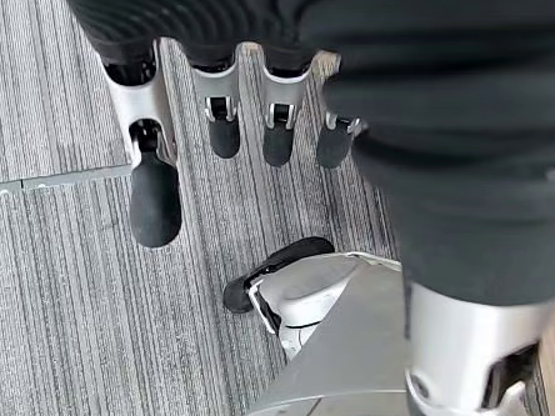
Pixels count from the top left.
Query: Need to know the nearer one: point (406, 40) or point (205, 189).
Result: Point (406, 40)
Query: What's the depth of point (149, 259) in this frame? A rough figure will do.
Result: About 575mm
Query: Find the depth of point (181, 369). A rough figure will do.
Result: About 552mm
